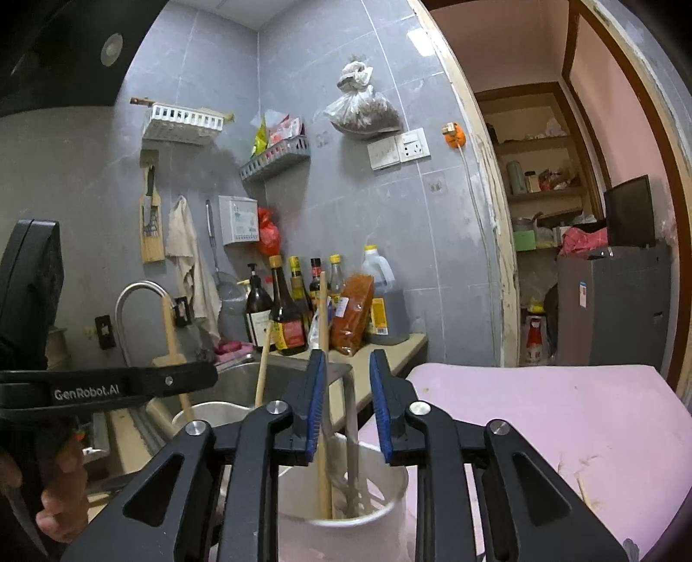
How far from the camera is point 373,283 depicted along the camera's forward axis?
2.112 feet

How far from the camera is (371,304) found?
2.124 ft

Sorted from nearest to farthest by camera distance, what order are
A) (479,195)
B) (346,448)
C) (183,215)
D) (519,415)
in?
(346,448)
(519,415)
(479,195)
(183,215)

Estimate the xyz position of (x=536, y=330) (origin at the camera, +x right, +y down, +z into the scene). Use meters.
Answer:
(1.126, 0.242, 1.241)

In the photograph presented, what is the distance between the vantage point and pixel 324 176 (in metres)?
0.783

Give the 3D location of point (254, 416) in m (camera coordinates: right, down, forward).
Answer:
(-0.027, 0.039, 0.072)

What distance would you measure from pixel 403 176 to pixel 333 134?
0.282 meters

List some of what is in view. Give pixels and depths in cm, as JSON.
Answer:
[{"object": "white cup", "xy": [389, 515], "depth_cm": 7.6}]

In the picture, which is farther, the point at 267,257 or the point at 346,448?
the point at 267,257

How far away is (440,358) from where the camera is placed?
2.202 ft

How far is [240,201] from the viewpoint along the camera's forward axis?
767 mm

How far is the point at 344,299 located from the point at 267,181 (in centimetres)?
58.3

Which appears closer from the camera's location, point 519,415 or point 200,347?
point 519,415

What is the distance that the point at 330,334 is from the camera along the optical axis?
2.209 ft

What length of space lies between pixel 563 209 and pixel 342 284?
1.664m

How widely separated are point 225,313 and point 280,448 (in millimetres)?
778

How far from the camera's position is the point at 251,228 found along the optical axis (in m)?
0.804

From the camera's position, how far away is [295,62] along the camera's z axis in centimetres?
76.7
